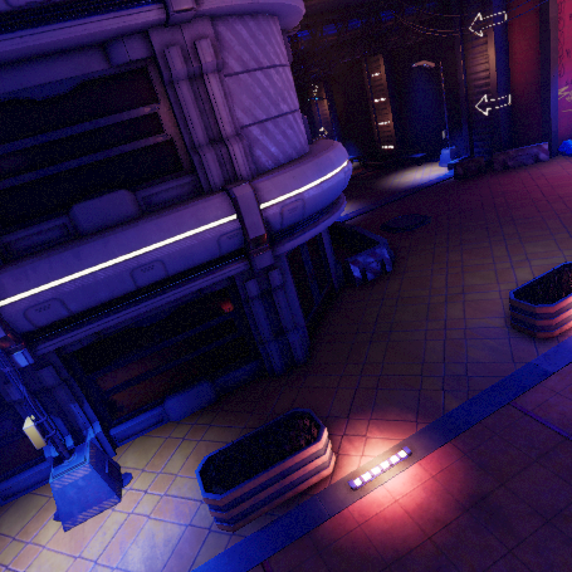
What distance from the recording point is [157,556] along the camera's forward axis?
21.2 ft

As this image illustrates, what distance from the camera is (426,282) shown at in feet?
40.3

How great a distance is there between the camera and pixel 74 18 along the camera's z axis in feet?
20.5

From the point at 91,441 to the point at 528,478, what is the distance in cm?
777

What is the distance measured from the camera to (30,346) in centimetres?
726

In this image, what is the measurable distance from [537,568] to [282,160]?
27.1 ft

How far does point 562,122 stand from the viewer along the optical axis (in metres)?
20.4

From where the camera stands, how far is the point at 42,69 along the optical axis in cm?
689

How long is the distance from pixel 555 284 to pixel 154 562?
935 centimetres

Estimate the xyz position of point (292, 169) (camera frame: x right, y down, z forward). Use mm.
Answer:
(125, -2455, 8434)

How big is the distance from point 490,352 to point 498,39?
18843mm

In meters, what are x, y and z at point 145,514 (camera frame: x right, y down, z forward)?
(-2.55, 4.13, 7.27)

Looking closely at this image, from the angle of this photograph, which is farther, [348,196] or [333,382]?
[348,196]

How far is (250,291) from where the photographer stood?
9058 millimetres

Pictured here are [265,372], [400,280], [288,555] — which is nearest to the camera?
[288,555]

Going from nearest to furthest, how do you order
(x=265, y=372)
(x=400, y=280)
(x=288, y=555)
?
(x=288, y=555) → (x=265, y=372) → (x=400, y=280)

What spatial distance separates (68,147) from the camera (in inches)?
294

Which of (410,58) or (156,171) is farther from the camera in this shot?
(410,58)

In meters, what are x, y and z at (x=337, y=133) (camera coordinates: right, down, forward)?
(4.66, -13.85, 36.59)

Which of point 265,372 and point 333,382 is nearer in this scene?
point 333,382

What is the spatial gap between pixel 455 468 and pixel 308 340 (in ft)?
16.5

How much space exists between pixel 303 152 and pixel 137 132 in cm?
392

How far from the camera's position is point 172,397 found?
30.6 ft
